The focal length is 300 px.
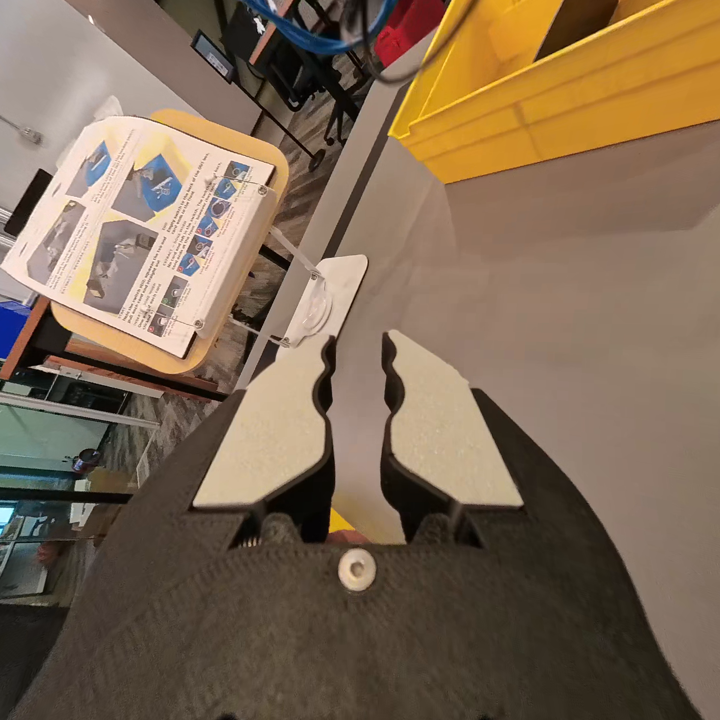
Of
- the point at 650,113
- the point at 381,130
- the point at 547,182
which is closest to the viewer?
the point at 650,113

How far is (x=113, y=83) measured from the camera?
10.910ft

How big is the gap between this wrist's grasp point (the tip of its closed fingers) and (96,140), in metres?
0.61

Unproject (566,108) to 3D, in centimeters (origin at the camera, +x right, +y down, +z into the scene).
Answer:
(17.2, -20.9, 25.1)

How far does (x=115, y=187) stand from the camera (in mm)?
419

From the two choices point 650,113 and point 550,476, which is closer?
point 550,476

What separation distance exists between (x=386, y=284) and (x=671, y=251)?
0.936 feet

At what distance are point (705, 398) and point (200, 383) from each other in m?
2.96

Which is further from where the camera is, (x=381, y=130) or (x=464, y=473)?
(x=381, y=130)

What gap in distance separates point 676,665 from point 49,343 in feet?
6.16

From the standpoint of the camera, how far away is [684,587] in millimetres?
161

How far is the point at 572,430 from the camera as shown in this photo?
0.22m

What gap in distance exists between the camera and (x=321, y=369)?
10.2 centimetres

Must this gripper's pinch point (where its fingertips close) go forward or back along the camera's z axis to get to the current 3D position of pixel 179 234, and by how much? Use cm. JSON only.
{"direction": "forward", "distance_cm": 26.5}

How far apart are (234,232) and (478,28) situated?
1.322 ft

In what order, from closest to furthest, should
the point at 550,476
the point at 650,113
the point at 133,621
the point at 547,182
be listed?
the point at 133,621 < the point at 550,476 < the point at 650,113 < the point at 547,182

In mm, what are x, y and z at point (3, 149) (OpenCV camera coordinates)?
(-3509, -2071, 2970)

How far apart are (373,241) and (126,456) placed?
5399mm

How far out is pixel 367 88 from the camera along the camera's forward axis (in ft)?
9.09

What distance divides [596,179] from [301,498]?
359mm

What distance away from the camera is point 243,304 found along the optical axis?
3.12 meters

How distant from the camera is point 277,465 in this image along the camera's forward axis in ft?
0.23

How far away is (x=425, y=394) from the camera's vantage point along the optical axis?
0.299 ft

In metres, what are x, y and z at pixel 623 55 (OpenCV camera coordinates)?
(0.177, -0.204, 0.203)

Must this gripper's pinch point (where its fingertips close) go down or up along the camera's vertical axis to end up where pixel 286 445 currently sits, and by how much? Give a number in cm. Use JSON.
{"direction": "down", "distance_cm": 3.2}

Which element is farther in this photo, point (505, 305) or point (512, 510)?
point (505, 305)

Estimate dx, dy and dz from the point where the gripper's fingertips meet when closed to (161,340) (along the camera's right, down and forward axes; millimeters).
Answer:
(-259, -15, 250)
